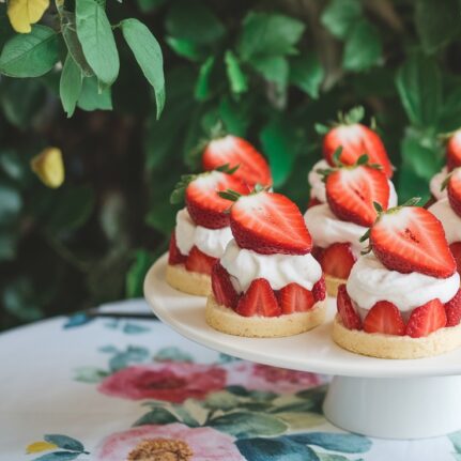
the strawberry shortcake dessert @ x=402, y=291 camera distance (centimeters)	72
the white cake stand distance from viewpoint (centimeters)	78
